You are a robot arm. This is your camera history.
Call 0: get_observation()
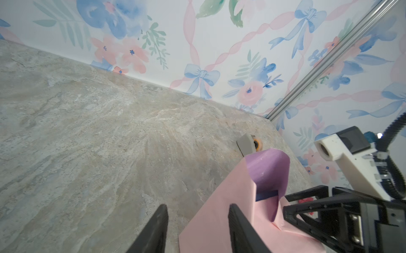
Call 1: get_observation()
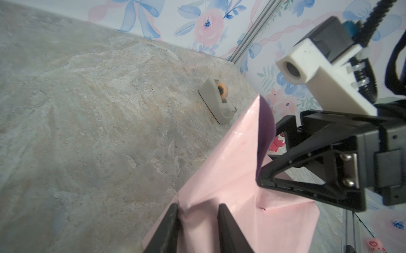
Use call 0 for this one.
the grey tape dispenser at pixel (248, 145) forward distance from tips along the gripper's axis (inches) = 12
